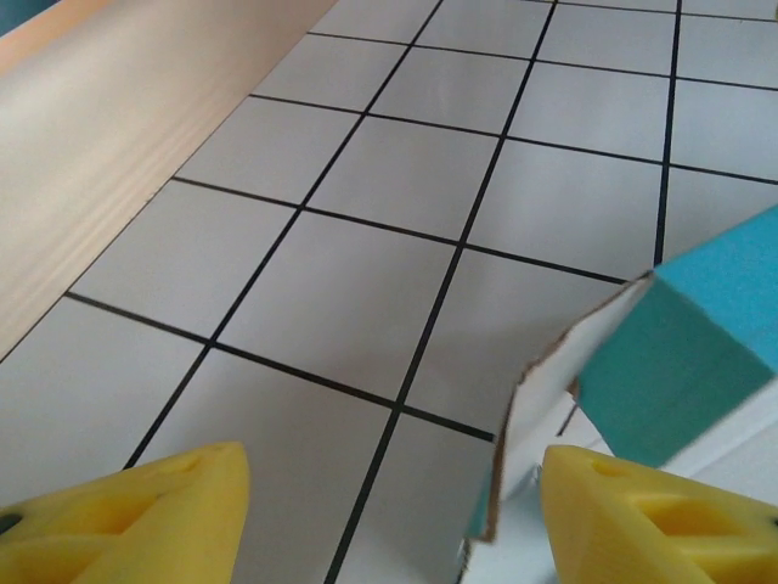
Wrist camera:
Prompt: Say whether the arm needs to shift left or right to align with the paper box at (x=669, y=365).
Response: right

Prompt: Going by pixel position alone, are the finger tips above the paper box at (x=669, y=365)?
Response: no

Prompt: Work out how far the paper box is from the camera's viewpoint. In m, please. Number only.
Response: 0.092

